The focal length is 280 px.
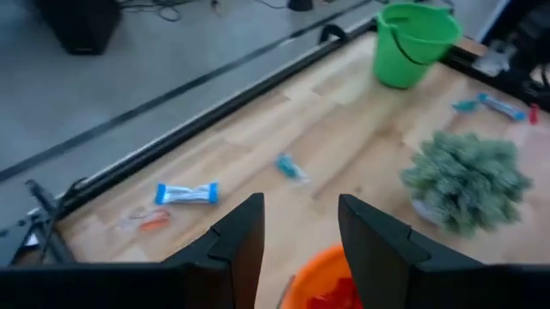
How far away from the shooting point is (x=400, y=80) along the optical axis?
597 millimetres

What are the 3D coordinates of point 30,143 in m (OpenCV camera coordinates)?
(-1.357, -0.073, 1.512)

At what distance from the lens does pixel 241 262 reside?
0.065m

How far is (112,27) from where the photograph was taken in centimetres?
222.7

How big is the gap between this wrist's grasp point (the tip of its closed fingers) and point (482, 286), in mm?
71

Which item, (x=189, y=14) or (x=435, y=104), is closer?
(x=435, y=104)

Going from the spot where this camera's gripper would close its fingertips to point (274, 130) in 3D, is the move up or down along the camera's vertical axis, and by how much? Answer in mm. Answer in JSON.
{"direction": "up", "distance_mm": 70}

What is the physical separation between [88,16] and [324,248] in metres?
2.306

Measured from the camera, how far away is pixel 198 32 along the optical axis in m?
2.311

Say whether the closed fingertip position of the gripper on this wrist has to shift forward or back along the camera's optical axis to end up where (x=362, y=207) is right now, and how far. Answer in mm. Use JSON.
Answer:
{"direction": "back", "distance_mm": 18}

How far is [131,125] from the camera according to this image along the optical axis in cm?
163.3

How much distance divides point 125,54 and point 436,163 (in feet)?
7.563

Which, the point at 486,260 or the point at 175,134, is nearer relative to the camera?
the point at 486,260

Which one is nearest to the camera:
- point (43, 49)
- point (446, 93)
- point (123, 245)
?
point (123, 245)

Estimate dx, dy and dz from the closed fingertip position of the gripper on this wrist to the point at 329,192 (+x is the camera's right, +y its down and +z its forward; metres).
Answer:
(0.074, 0.039, 0.342)

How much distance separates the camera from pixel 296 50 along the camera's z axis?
2224 millimetres

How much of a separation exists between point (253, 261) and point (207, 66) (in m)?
2.133

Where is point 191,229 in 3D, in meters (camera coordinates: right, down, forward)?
(-0.124, 0.104, 0.400)

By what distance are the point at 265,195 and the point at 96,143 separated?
1482mm

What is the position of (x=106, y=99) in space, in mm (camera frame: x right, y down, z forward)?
(-1094, -371, 1762)

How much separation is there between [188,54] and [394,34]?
6.274 feet

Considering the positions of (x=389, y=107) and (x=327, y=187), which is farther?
(x=389, y=107)

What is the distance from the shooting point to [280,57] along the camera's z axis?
7.062 ft

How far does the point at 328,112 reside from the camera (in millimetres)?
569

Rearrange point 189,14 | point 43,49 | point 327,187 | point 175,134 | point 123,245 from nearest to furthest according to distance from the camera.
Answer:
point 123,245, point 327,187, point 175,134, point 43,49, point 189,14

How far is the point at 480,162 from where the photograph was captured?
13.43 inches

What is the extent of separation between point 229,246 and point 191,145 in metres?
0.453
